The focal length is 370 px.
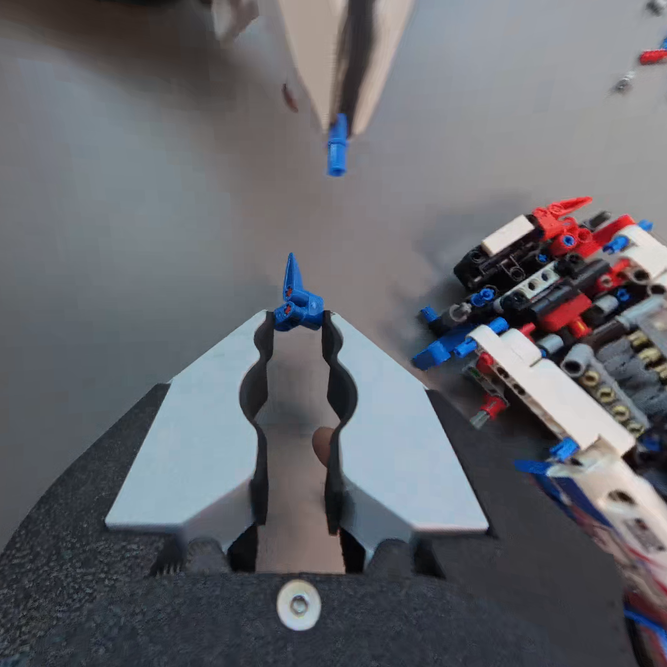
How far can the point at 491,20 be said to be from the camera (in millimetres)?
237

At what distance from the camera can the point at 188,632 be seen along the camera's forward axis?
44 mm

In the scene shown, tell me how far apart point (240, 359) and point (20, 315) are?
13.3 cm

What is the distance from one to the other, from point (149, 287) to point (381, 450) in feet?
0.471

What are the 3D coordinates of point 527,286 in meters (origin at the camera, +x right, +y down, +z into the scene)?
(0.087, -0.020, 0.178)

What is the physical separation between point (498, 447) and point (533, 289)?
0.074 metres

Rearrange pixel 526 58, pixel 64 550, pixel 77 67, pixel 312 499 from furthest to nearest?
1. pixel 526 58
2. pixel 77 67
3. pixel 312 499
4. pixel 64 550

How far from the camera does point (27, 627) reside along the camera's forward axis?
4.5 centimetres

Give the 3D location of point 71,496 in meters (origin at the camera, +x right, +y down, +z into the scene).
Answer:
(-0.048, 0.030, 0.062)

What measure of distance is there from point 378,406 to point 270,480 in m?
0.090

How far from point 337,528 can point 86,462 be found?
11.2 centimetres

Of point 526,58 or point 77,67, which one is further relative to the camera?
point 526,58

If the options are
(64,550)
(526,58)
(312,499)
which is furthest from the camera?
(526,58)

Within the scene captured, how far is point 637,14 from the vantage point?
0.827 ft

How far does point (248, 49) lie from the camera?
211 millimetres

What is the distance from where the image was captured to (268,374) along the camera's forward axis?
0.550 feet

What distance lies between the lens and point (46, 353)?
15.6 centimetres

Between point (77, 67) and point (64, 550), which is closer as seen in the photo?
point (64, 550)

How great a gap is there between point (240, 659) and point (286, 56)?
4.85 inches

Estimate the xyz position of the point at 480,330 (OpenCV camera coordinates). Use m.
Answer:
(0.057, 0.000, 0.152)

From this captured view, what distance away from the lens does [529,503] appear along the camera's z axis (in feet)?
0.226

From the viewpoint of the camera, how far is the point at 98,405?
0.154 meters

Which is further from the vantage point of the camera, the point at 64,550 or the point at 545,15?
the point at 545,15
